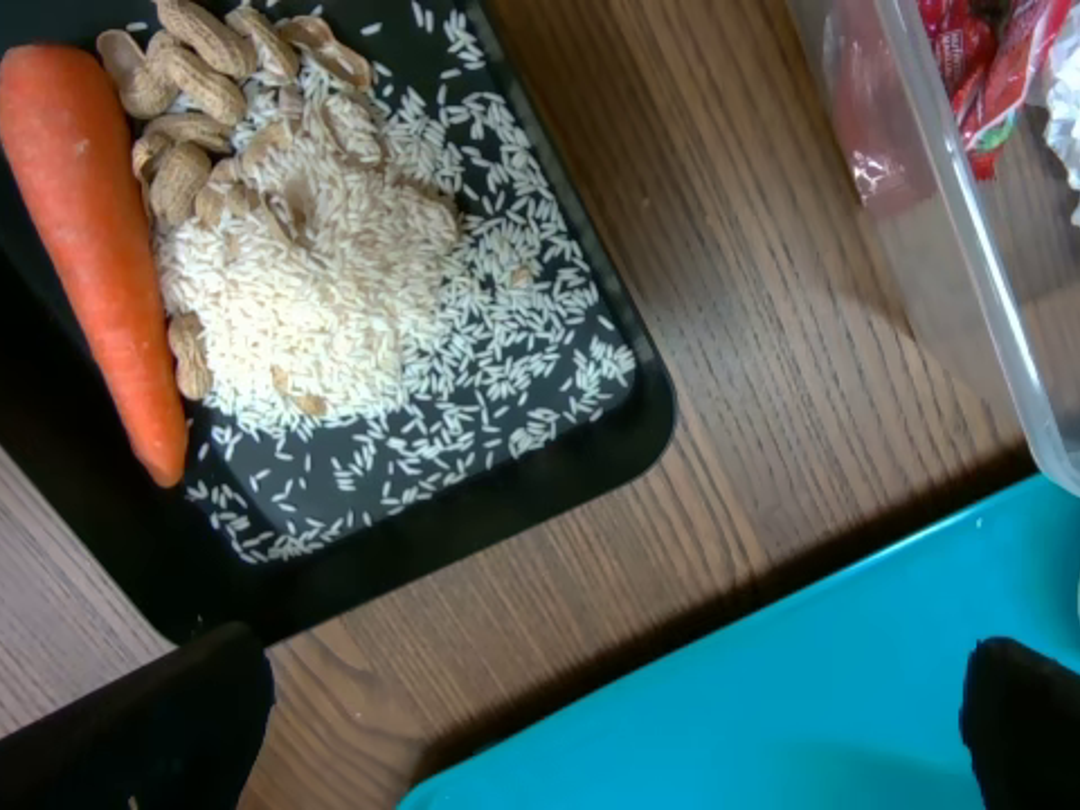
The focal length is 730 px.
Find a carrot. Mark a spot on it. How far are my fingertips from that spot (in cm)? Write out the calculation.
Where the fingertips would meet: at (612, 665), depth ≈ 9.5 cm
Carrot: at (97, 248), depth ≈ 21.2 cm
Ahead = object depth − fingertip depth = 21.2 − 9.5 = 11.7 cm
Right of the fingertips ≈ -15.2 cm
Down from the fingertips ≈ -8.0 cm
Distance = √(ahead² + right² + down²) = √(11.7² + (-15.2)² + (-8.0)²) = 20.8 cm
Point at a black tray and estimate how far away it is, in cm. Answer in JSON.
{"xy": [570, 428], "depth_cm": 26.0}
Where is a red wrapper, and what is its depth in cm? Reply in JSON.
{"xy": [973, 66], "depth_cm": 20.5}
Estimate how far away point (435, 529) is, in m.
0.260
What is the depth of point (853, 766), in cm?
31.4
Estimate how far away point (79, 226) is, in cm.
20.8
